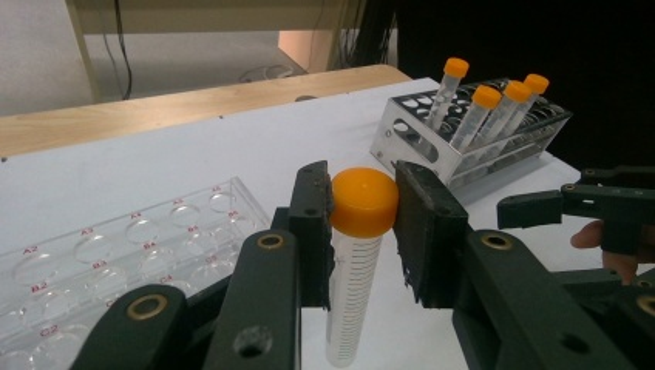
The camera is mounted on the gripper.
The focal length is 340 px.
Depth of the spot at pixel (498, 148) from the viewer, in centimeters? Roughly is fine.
It's 36 cm away.
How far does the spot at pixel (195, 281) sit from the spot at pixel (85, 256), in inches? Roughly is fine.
Estimated: 2 in.
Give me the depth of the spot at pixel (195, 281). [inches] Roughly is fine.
7 in, roughly.
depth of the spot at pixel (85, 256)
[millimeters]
Depth: 168 mm.
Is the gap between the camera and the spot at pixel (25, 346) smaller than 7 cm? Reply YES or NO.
NO
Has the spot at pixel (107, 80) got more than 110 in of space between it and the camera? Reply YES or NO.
NO
